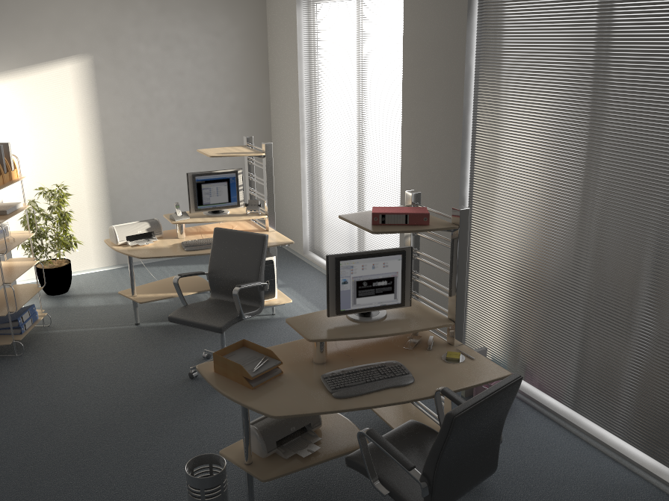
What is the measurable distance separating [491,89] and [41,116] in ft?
15.2

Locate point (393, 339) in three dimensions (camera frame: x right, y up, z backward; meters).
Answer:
(0.36, -0.54, -4.01)

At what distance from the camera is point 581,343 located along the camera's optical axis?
13.9ft

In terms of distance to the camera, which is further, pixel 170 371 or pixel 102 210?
pixel 102 210

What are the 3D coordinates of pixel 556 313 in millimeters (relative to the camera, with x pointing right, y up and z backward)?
(1479, -418, -4395)

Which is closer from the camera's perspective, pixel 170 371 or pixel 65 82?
pixel 170 371

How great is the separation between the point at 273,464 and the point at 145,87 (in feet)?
16.2

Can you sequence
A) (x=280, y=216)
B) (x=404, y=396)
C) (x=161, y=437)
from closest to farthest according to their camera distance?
(x=404, y=396) < (x=161, y=437) < (x=280, y=216)

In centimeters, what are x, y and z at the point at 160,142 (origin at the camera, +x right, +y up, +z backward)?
(-194, 120, -741)

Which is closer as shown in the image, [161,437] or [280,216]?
[161,437]

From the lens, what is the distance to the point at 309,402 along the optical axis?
3.34m

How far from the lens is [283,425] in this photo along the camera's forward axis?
147 inches

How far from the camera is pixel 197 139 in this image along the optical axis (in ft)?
24.9

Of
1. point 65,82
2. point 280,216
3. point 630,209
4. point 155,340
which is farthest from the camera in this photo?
point 280,216

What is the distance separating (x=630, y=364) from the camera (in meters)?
3.93

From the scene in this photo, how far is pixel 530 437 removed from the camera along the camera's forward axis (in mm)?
4277

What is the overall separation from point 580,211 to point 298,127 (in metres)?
3.93

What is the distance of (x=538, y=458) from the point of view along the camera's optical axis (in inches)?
160

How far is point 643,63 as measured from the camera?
3.52 meters

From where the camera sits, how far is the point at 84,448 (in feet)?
13.9

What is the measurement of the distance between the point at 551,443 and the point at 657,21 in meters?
2.57

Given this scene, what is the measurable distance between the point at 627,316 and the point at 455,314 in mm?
1032

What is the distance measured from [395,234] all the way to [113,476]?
3.16 metres
